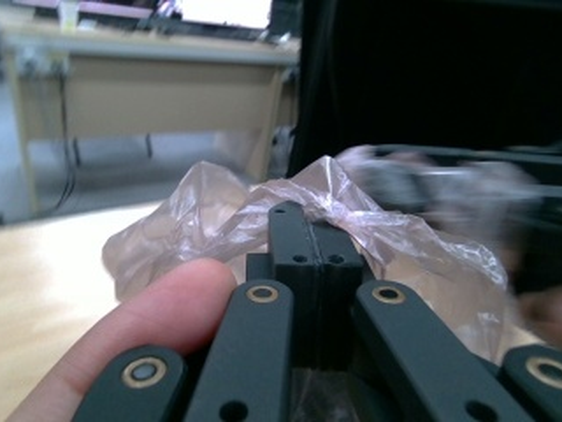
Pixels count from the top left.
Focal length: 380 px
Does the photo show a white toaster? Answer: no
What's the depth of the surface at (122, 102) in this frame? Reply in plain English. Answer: The z-distance from the camera to the surface at (122, 102) is 61.7 in.
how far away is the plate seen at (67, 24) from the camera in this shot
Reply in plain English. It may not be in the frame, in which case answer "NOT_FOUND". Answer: NOT_FOUND
